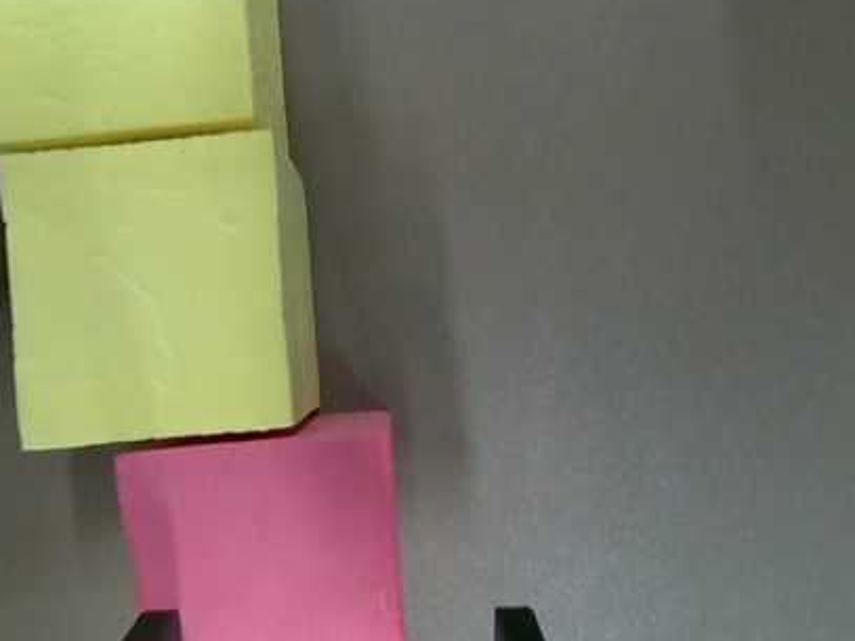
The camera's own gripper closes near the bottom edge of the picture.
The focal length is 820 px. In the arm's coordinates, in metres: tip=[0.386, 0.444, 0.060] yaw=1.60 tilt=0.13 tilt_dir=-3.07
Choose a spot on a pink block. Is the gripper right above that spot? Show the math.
Pink block: pixel (263, 539)
Where the gripper would land: (339, 631)
Gap right in the picture ≈ -0.016 m
Gap up in the picture ≈ 0.019 m
Picture right, in the arm's axes = (cos(yaw), sin(yaw)) = (cos(1.60), sin(1.60)) = (-0.029, 1.000)
Picture up, in the arm's axes = (-sin(yaw), cos(yaw)) = (-1.000, -0.029)
Move = gap right × picture right + gap up × picture up = -0.016 × (-0.029, 1.000) + 0.019 × (-1.000, -0.029) = (-0.019, -0.017) m
Goal = tip + move = (0.386, 0.444) + (-0.019, -0.017) = (0.367, 0.427) m
Length of the move = √((-0.019)² + (-0.017)²) = 0.025 m
Lined up (within 0.02 m)? 0.025 ≥ 0.02, so no
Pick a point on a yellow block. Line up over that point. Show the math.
Yellow block: pixel (160, 272)
Where the gripper would land: (339, 631)
Gap right in the picture ≈ -0.038 m
Gap up in the picture ≈ 0.075 m
Picture right, in the arm's axes = (cos(yaw), sin(yaw)) = (cos(1.60), sin(1.60)) = (-0.029, 1.000)
Picture up, in the arm's axes = (-sin(yaw), cos(yaw)) = (-1.000, -0.029)
Move = gap right × picture right + gap up × picture up = -0.038 × (-0.029, 1.000) + 0.075 × (-1.000, -0.029) = (-0.074, -0.040) m
Goal = tip + move = (0.386, 0.444) + (-0.074, -0.040) = (0.312, 0.404) m
Length of the move = √((-0.074)² + (-0.040)²) = 0.084 m
Lined up before moving (within 0.02 m)? 0.084 ≥ 0.02, so no
